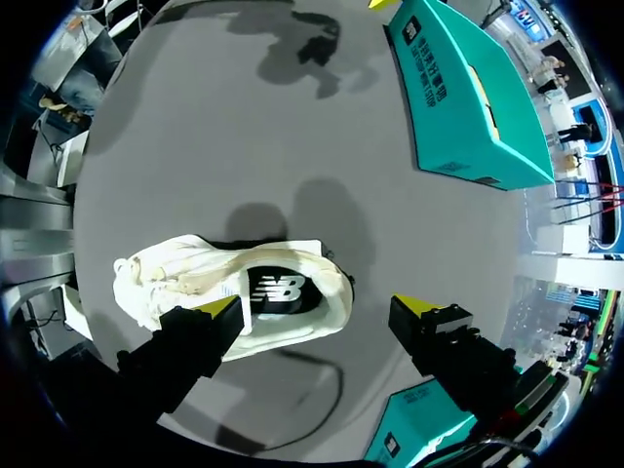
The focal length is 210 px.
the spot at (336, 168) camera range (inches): 10
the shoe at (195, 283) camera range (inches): 5
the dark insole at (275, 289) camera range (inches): 8
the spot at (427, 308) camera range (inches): 3
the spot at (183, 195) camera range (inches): 9
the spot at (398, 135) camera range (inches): 11
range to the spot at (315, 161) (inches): 10
